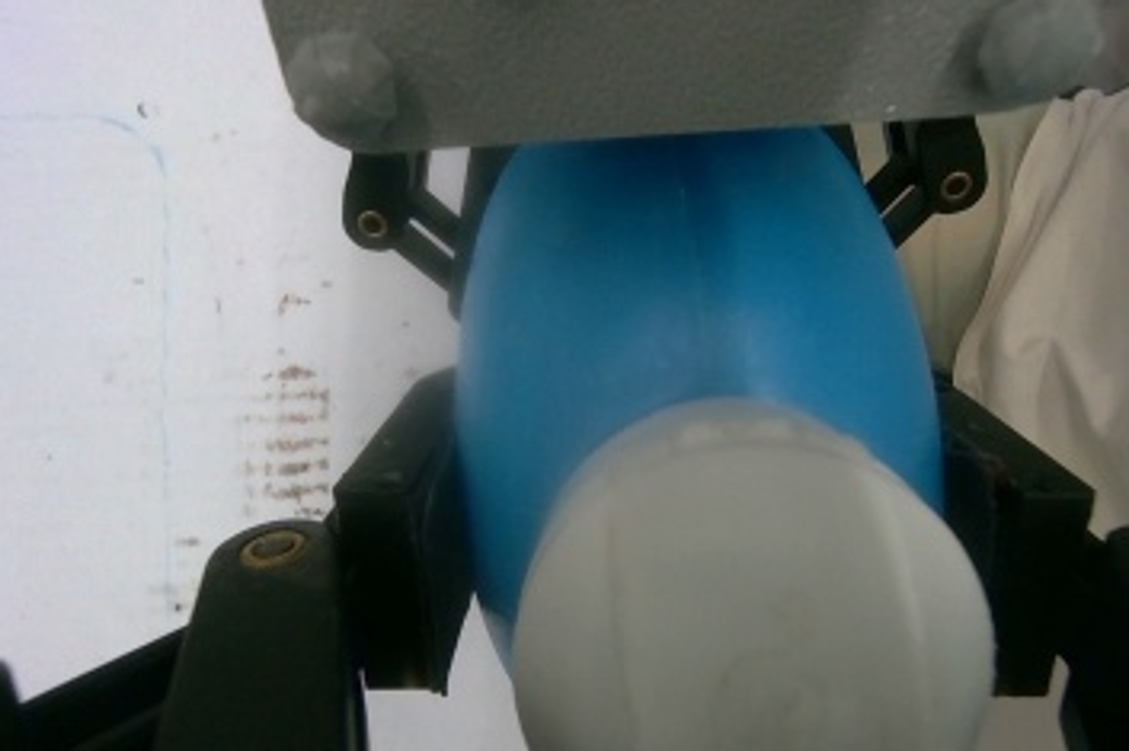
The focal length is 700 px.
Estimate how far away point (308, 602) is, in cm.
6.2
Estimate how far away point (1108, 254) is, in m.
0.406
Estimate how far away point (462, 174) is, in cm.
32.4
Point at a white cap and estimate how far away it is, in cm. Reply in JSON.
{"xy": [753, 615], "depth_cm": 5.1}
